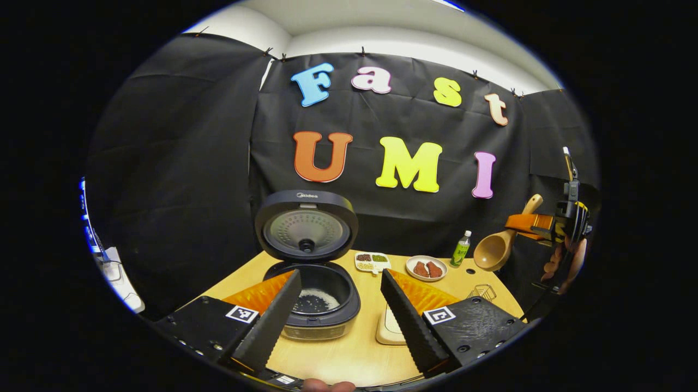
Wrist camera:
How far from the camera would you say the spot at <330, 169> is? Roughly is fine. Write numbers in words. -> eighty-eight centimetres
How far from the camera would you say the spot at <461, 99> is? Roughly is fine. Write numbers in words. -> seventy centimetres
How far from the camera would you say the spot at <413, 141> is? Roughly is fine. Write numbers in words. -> eighty centimetres
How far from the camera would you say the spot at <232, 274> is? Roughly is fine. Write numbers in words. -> forty-five centimetres
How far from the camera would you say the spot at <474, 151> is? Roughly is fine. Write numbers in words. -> seventy-two centimetres
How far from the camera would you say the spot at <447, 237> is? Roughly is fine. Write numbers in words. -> eighty centimetres
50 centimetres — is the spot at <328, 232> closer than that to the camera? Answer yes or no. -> yes
